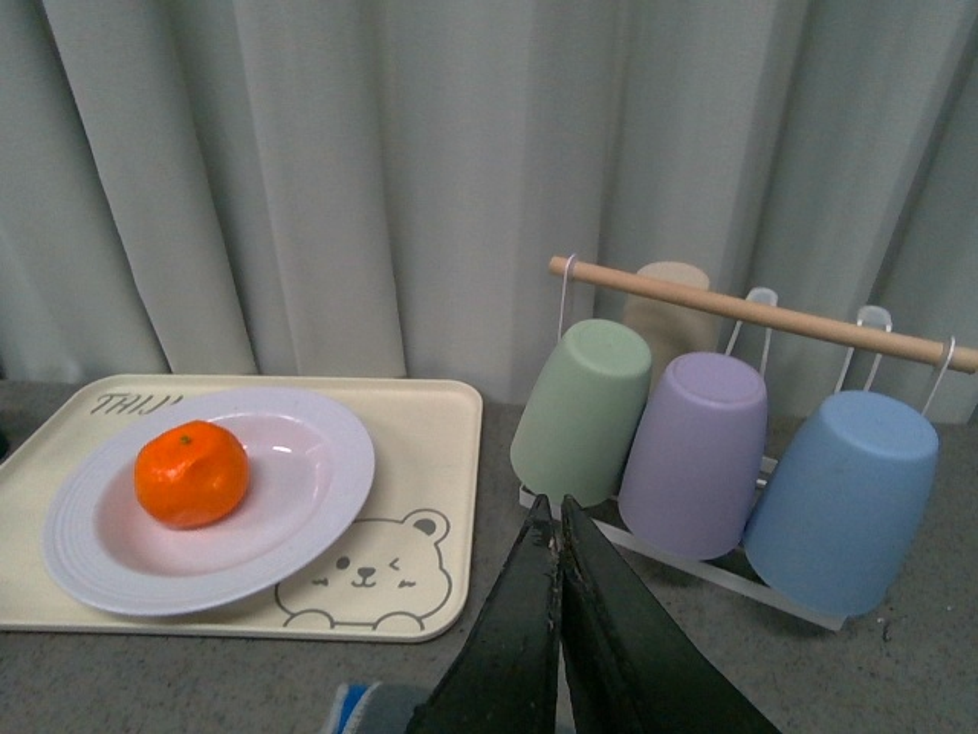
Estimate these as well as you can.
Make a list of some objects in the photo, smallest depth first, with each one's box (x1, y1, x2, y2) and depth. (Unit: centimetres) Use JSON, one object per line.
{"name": "blue cup", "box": [744, 391, 938, 616], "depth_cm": 30.0}
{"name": "purple cup", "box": [619, 352, 767, 560], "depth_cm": 33.1}
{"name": "cup drying rack", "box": [549, 255, 978, 632], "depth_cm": 34.0}
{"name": "green cup", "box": [510, 320, 653, 506], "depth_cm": 35.6}
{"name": "orange fruit", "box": [134, 421, 249, 529], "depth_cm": 41.3}
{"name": "beige bear tray", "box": [0, 376, 483, 642], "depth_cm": 41.3}
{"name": "beige cup", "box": [622, 261, 720, 393], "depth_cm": 41.6}
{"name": "gray curtain", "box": [0, 0, 978, 402], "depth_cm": 46.0}
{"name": "white plate", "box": [43, 388, 374, 616], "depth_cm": 49.1}

